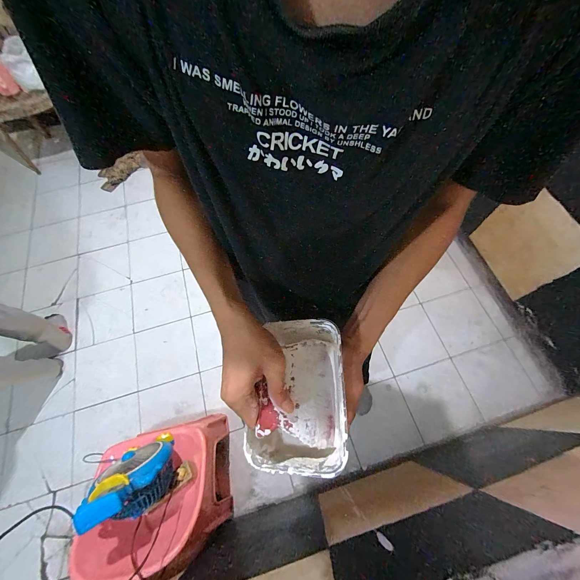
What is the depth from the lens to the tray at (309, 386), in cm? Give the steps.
Opposite edges: (295, 320), (295, 475)
Physical size across the line of sight ≈ 18.9 cm
Apparent size = 475 - 320 = 155 px
Focal length ≈ 270 px
Distance from the camera = focal length · physical size / apparent size = 270 · 18.9 / 155 = 32.9 cm
